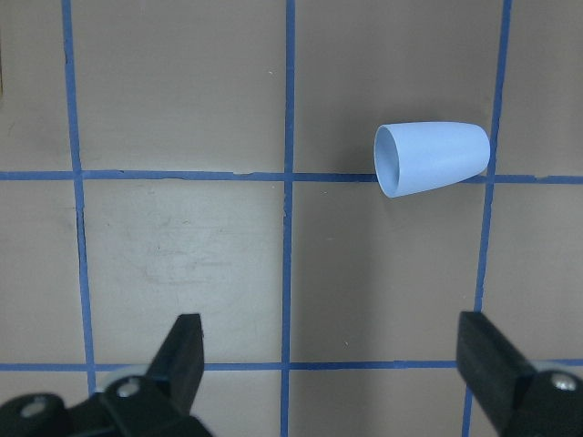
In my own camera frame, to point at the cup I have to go up.
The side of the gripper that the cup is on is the right.
